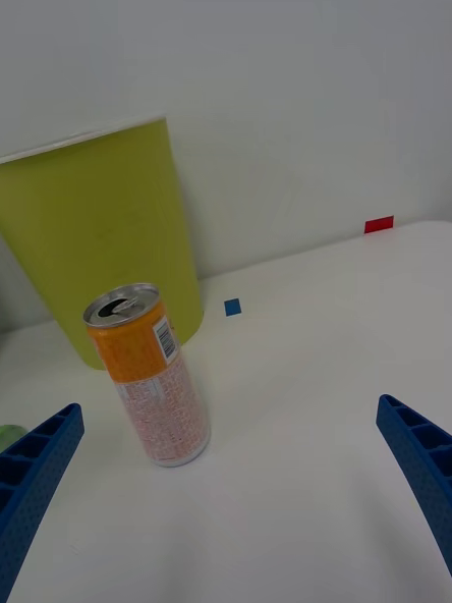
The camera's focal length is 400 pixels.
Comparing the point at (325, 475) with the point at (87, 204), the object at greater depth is the point at (87, 204).
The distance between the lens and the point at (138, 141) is 33.7 centimetres.
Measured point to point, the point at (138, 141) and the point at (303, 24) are 27.3 centimetres apart.
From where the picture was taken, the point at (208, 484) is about 28.6 centimetres away.
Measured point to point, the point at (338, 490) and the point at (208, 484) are 9.0 centimetres apart.
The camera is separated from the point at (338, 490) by 26.0 centimetres.
